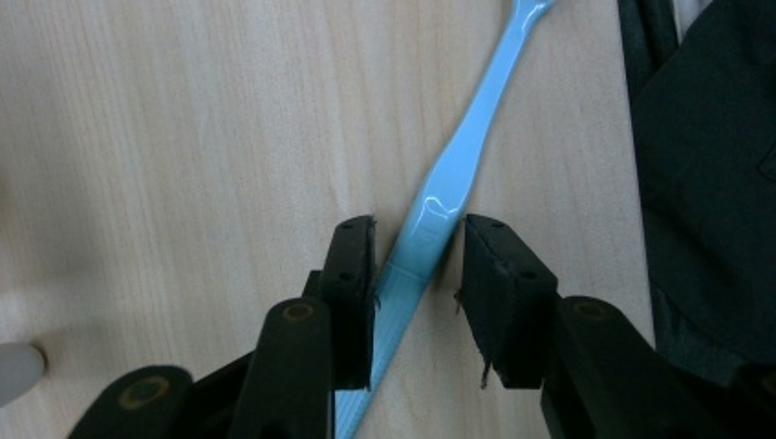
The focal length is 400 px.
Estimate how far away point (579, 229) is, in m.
0.11
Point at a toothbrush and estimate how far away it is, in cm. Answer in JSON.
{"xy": [434, 214], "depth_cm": 10.9}
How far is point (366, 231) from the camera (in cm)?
8.8
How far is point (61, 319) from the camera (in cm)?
12.6
